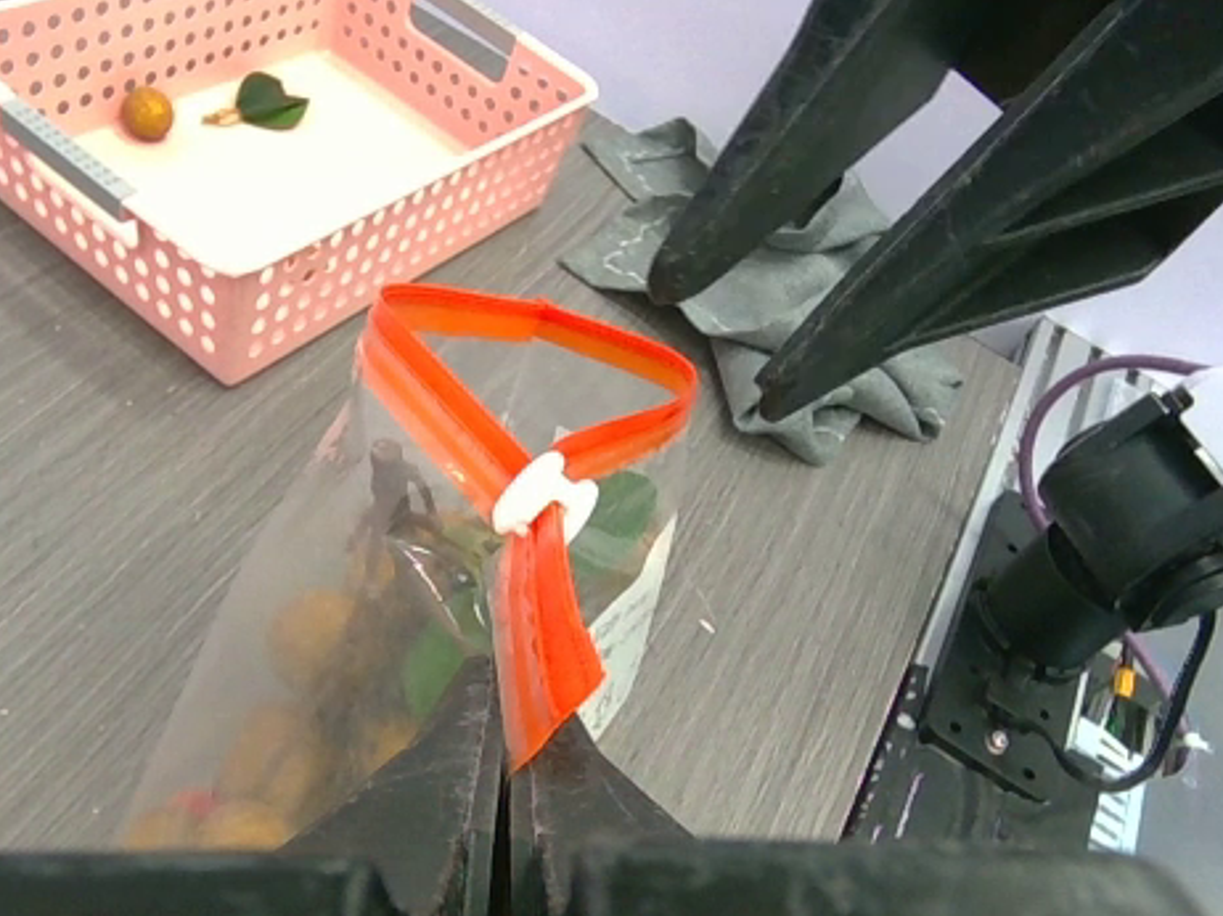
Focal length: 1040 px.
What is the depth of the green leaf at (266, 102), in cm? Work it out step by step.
Actual size ≈ 4.1 cm
Opposite edges: (239, 89), (300, 120)
Apparent size = √((300 - 239)² + (120 - 89)²) = 68 px
Distance = focal length × actual size / apparent size = 1040 × 4.1 / 68 = 62.7 cm
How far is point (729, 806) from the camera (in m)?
0.447
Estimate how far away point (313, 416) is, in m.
0.510
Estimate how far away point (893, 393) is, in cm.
61.0
